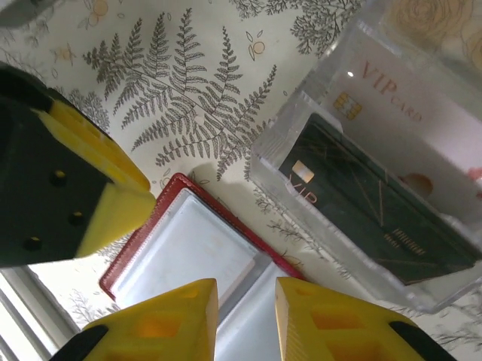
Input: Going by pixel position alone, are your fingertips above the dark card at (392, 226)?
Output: No.
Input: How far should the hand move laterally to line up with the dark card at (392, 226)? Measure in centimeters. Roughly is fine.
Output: 6cm to the right, roughly.
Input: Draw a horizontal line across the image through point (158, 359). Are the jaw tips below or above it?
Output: In the image, the jaw tips are above point (158, 359).
